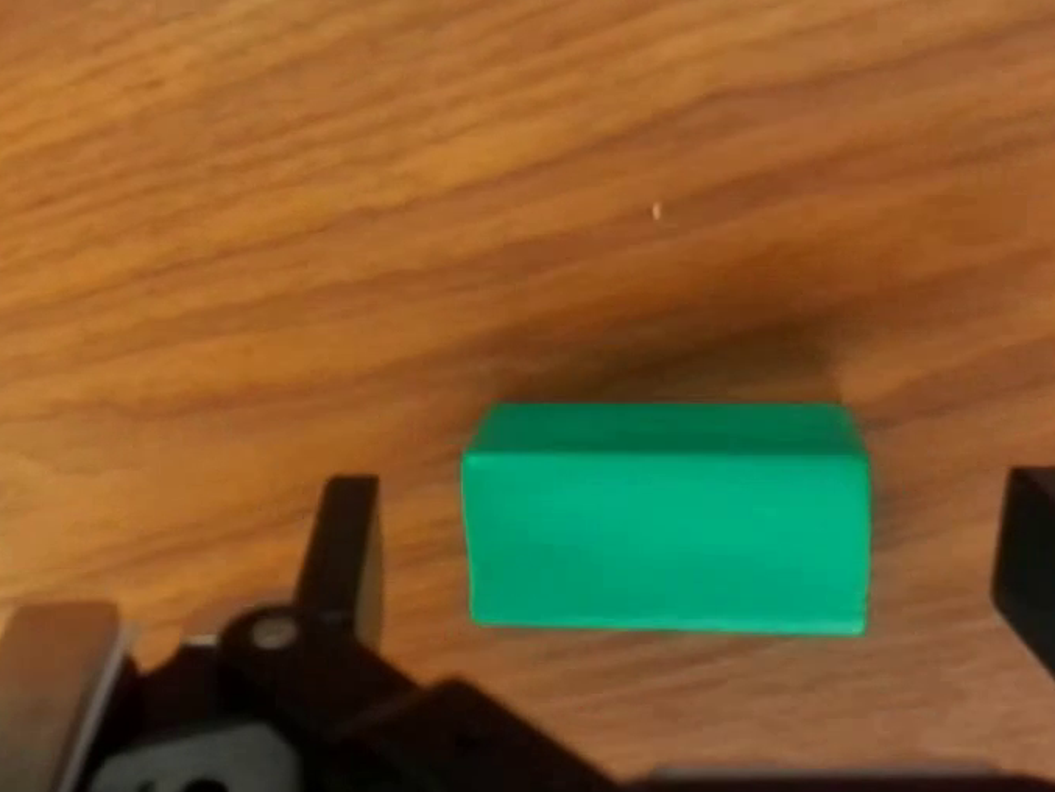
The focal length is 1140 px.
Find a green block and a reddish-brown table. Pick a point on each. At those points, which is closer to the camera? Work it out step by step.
Green block: at (666, 538), depth: about 16.7 cm
Reddish-brown table: at (131, 133), depth: about 19.9 cm
Compare the depths: 16.7 < 19.9
Closer to the camera: green block
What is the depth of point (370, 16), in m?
0.19
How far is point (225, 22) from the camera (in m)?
0.19
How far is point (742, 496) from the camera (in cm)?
16.4
